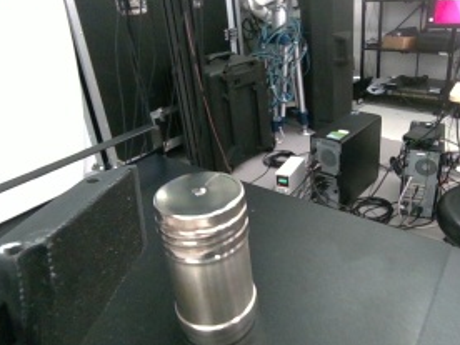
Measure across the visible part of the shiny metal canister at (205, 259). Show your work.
Physical span ≈ 3.5 cm
Edge pixels: (170, 267), (248, 251)
Apparent span = sqrt((248 - 170)^2 + (267 - 251)^2) = 80 px
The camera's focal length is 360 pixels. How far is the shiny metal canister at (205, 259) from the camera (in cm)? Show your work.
Distance from the camera = focal length * physical span / apparent span = 360 * 3.5 / 80 = 15.8 cm
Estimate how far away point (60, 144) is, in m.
1.614
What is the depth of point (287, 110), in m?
2.529
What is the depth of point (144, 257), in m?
0.242
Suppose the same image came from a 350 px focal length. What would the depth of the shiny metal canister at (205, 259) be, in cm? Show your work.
Distance from the camera = focal length * physical span / apparent span = 350 * 3.5 / 80 = 15.3 cm
